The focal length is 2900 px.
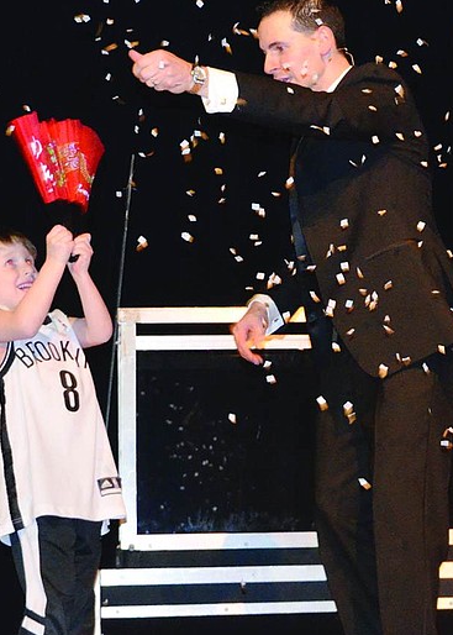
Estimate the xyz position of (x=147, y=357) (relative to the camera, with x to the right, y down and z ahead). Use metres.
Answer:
(-0.20, 0.10, 7.43)

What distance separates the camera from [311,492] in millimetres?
7500

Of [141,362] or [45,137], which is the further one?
[141,362]

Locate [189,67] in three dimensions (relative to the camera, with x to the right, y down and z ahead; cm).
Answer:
(-7, -45, 525)

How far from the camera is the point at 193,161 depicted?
8.36m

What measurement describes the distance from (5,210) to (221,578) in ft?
5.86

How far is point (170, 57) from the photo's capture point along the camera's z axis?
5.13m

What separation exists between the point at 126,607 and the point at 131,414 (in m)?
0.86

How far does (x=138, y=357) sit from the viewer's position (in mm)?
7416

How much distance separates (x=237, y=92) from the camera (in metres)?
5.38

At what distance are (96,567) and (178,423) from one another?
4.34 feet

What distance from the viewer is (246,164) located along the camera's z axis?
330 inches

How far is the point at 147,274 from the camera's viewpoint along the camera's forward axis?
828 cm

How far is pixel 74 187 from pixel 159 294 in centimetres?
214

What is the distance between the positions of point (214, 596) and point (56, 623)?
3.11ft

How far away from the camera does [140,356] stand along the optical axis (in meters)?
7.42

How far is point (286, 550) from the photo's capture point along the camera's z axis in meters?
6.96

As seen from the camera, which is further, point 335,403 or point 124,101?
point 124,101

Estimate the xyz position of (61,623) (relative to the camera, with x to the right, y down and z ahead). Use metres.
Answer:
(-0.33, 0.61, 5.81)

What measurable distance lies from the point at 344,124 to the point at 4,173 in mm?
2732
